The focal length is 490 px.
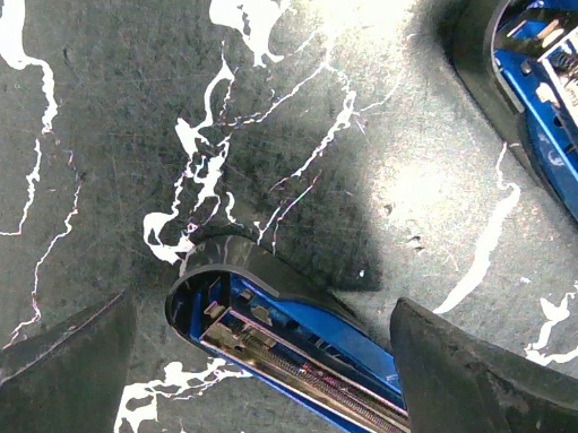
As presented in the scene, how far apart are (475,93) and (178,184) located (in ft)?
0.27

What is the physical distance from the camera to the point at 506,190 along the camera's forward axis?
0.15 meters

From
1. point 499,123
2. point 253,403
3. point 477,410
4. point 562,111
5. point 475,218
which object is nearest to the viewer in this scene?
point 477,410

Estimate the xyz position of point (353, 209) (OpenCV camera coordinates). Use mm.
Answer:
(19, -2, 146)

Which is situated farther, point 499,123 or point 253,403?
point 253,403

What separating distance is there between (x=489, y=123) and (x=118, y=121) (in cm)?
10.0

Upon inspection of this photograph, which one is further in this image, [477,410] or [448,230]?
[448,230]

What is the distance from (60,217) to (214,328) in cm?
5.5

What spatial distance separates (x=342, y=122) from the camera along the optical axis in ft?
0.44

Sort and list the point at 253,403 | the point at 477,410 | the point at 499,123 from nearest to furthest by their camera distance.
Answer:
1. the point at 477,410
2. the point at 499,123
3. the point at 253,403

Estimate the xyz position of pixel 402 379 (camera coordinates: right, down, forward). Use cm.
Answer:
(3.1, 4.5, 13.5)

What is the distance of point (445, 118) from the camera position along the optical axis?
136 mm

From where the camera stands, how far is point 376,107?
133 millimetres

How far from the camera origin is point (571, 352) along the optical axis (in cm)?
18.0

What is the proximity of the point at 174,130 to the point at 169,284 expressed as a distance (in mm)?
49

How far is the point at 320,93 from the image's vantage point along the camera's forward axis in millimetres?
130

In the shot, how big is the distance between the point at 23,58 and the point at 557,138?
0.13 m

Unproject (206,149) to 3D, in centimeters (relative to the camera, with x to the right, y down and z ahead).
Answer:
(-2.3, -1.8, 13.3)

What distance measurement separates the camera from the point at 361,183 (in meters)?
0.14

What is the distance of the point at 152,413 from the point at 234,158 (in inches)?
4.04

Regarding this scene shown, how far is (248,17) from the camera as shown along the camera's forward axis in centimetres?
12.0

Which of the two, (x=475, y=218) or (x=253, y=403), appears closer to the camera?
(x=475, y=218)

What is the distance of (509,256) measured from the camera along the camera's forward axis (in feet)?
0.52
